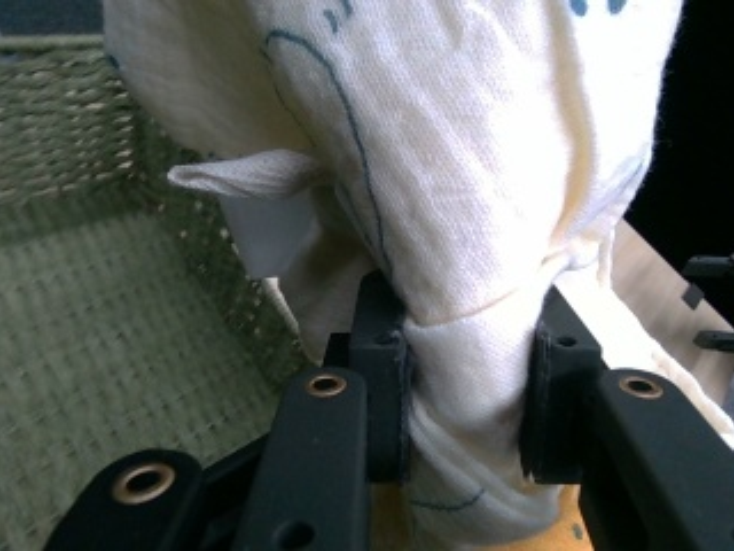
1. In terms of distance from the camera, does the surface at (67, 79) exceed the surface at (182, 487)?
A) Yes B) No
A) Yes
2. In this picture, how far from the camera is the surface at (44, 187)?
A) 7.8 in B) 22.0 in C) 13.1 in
C) 13.1 in
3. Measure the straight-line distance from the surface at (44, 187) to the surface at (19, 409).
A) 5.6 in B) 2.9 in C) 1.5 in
A) 5.6 in
